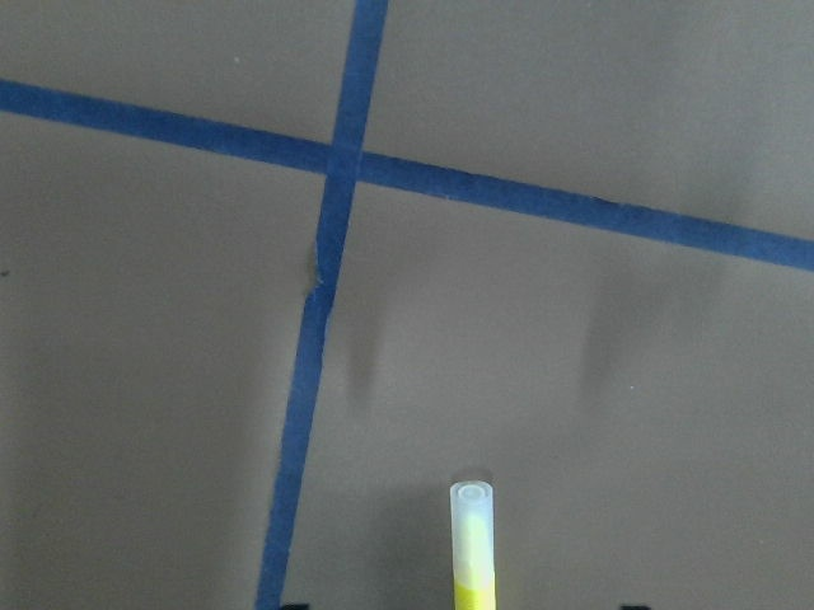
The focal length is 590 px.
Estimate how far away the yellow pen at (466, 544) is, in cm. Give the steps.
True size ≈ 1.5 cm
Endpoints: (452, 545), (492, 544)
Size in pixels = √((492 - 452)² + (545 - 544)²) = 40 px
Depth = focal length · true size / size in pixels = 590 · 1.5 / 40 = 22.1 cm
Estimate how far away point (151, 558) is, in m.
0.229
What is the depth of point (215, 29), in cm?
18.9
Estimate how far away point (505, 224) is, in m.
0.202
